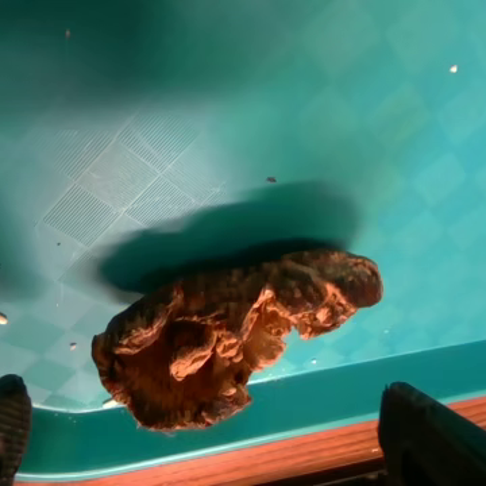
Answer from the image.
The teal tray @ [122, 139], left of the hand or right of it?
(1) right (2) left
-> (2)
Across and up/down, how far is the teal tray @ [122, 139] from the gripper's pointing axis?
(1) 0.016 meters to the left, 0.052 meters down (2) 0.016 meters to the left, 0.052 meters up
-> (2)
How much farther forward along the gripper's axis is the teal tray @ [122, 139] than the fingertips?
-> 0.017 meters.
